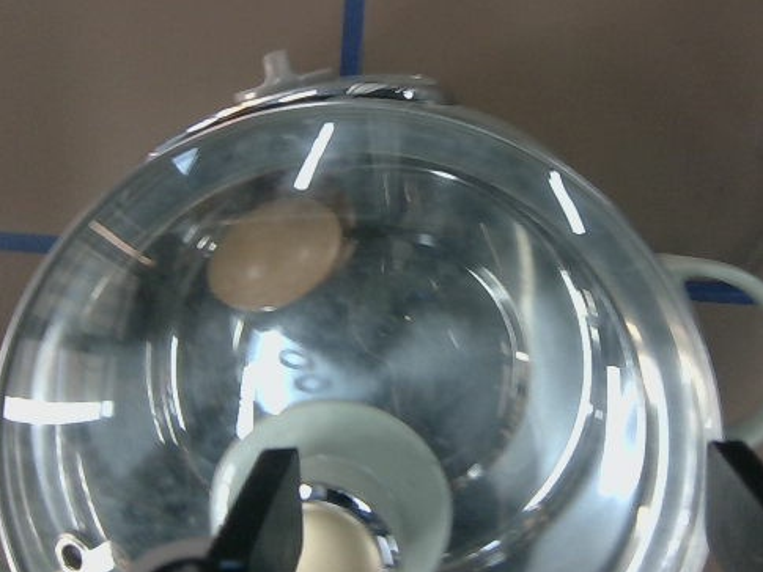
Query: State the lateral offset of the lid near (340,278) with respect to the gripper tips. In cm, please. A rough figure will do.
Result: Left 6 centimeters.
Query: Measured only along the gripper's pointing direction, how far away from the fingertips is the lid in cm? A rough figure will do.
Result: Approx. 14 centimeters.
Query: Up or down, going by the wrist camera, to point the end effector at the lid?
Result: Up.
